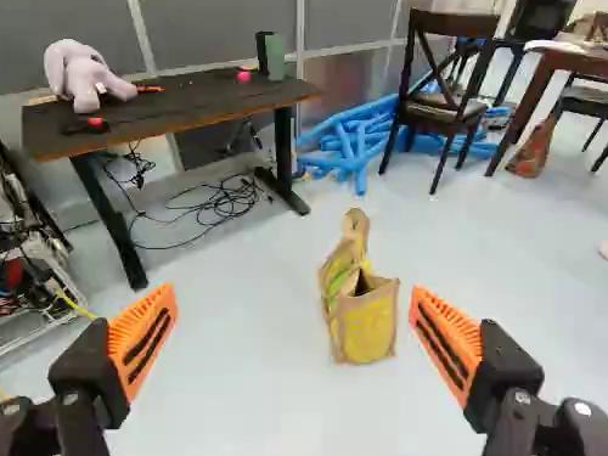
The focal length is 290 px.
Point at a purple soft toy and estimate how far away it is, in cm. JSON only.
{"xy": [78, 73], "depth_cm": 100.4}
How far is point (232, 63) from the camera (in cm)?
157.7
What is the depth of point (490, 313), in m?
1.16
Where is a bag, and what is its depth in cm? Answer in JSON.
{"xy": [359, 298], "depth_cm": 84.8}
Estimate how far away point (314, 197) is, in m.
1.75
